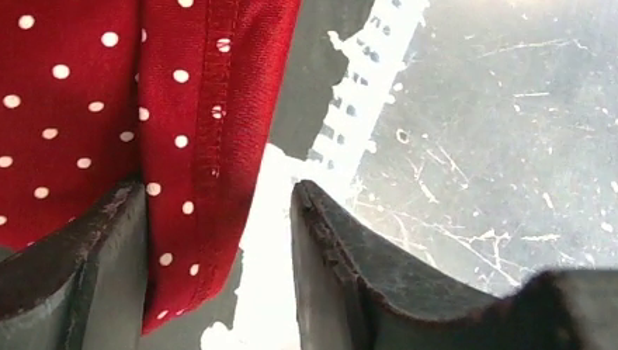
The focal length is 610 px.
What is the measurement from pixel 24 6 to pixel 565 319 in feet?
0.417

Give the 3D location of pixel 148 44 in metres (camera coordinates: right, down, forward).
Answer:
(-0.037, -0.030, 0.134)

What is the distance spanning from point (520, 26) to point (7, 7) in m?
0.212

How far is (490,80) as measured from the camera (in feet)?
0.851

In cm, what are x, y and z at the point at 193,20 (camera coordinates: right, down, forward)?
(-2.6, -3.5, 13.2)

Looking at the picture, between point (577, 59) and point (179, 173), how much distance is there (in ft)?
0.721

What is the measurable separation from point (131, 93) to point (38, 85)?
0.021 meters

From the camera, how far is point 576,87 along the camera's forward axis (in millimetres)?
294

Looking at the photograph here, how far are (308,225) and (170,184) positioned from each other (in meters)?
0.048

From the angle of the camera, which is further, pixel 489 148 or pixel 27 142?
pixel 489 148

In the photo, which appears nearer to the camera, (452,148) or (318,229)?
(318,229)

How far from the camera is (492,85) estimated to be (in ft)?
0.852

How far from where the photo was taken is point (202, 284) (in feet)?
0.527

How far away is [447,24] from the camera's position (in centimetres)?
24.0

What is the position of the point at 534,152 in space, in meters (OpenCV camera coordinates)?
(0.098, -0.011, 0.282)

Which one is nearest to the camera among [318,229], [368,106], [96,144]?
[318,229]

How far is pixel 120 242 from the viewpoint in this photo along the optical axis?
0.106 metres

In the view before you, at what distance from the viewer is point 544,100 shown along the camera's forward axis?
0.282m

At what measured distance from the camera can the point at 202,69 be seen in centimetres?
13.6

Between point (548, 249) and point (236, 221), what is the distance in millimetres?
192

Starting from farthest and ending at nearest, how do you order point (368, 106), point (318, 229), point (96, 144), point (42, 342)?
point (368, 106) > point (96, 144) > point (318, 229) > point (42, 342)

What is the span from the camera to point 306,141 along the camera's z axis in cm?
20.7

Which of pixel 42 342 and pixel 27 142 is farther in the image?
pixel 27 142
